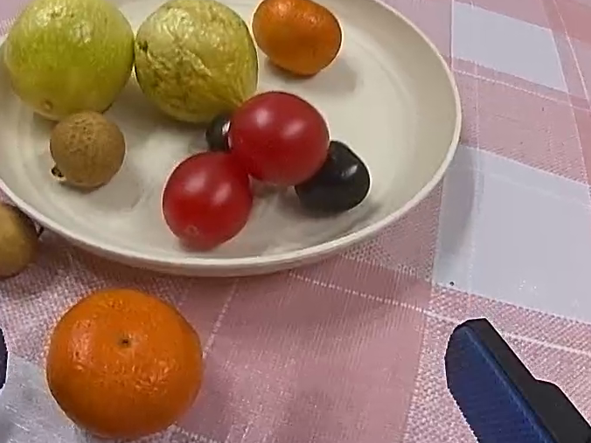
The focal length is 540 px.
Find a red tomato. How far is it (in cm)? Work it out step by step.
Pixel: (276, 130)
Edge pixels: (249, 100), (310, 176)
Span in the image = √((310 − 249)² + (176 − 100)²) = 97 px
Actual span ≈ 3.0 cm
Distance = focal length × actual span ÷ span in the image = 540 × 3.0 ÷ 97 = 16.7 cm
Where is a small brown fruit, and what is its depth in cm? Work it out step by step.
Pixel: (86, 142)
Edge pixels: (87, 112), (87, 190)
Span in the image = 190 − 112 = 78 px
Actual span ≈ 2.7 cm
Distance = focal length × actual span ÷ span in the image = 540 × 2.7 ÷ 78 = 18.7 cm
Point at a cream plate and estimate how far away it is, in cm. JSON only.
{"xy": [387, 99], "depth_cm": 23.1}
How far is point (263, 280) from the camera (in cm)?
17.1
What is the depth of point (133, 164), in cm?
20.2
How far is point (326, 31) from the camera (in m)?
0.221
